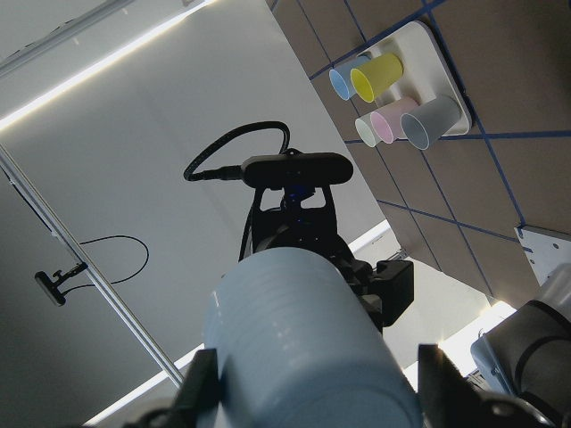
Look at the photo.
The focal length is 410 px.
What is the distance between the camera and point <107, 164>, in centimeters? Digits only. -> 223.8
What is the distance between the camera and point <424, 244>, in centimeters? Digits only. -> 130.3
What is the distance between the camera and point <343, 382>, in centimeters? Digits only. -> 13.0
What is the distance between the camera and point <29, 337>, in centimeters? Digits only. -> 231.0
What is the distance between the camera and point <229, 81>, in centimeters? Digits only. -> 225.9
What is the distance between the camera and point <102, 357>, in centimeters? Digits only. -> 241.1
